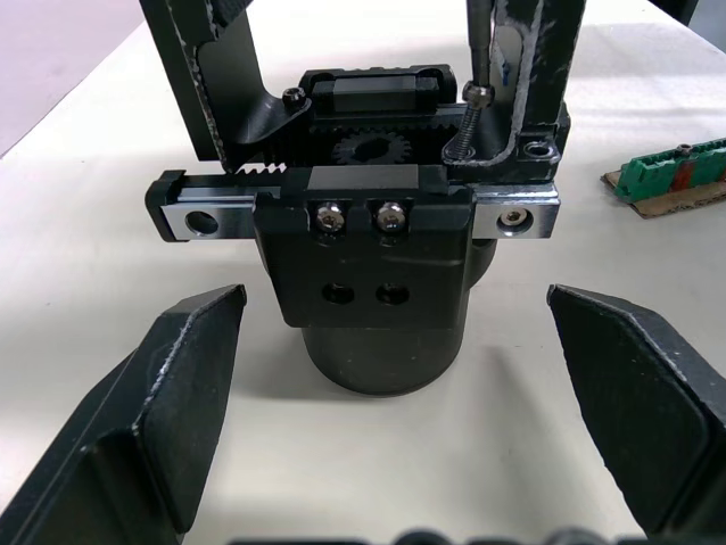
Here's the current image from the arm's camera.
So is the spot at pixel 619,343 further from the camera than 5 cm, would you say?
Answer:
yes
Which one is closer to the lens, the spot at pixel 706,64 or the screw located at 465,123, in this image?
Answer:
the screw located at 465,123
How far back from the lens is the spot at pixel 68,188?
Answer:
about 19.8 cm
